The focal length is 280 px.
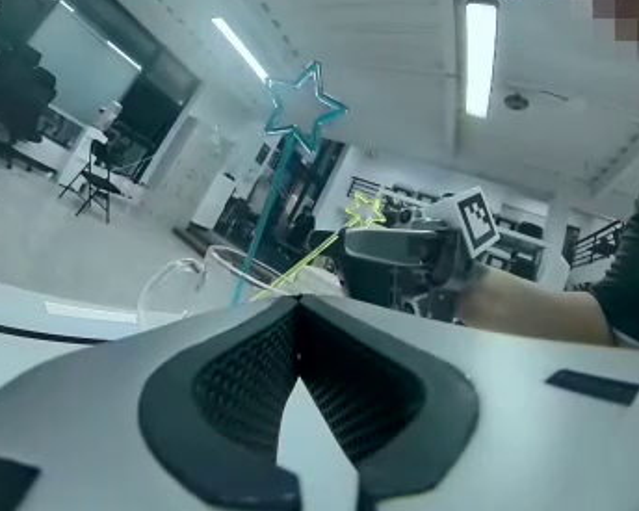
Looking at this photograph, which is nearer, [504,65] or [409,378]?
[409,378]

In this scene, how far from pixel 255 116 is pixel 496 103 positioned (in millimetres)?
3802

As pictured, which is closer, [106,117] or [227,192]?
[106,117]

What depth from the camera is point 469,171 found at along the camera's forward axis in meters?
3.66

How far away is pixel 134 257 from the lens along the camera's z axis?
2465mm

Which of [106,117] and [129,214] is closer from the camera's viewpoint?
[106,117]

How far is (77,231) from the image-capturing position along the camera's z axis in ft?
6.71

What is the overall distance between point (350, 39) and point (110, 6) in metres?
3.55

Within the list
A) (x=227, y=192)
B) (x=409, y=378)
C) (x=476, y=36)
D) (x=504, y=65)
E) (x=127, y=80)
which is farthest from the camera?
(x=227, y=192)

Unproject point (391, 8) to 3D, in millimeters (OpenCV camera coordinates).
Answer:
(658, -1954, 1679)

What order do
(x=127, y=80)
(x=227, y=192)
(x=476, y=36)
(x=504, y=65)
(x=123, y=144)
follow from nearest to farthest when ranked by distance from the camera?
(x=476, y=36) < (x=504, y=65) < (x=127, y=80) < (x=123, y=144) < (x=227, y=192)

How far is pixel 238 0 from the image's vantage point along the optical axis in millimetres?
1933

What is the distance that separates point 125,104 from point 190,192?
1773 millimetres

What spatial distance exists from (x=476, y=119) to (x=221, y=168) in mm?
3961

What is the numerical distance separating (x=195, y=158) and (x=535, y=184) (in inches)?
195.23

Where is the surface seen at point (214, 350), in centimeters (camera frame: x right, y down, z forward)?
(-3.3, 3.2, 9.0)

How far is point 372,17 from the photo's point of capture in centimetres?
184.7

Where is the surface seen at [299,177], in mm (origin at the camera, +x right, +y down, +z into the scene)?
(-329, -1338, 4721)

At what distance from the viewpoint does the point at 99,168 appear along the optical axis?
276.5 cm

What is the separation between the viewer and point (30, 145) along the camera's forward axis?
223.8 centimetres

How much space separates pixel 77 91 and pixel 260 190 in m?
3.37

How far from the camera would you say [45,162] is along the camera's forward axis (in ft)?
8.12

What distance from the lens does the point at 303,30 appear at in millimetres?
2316
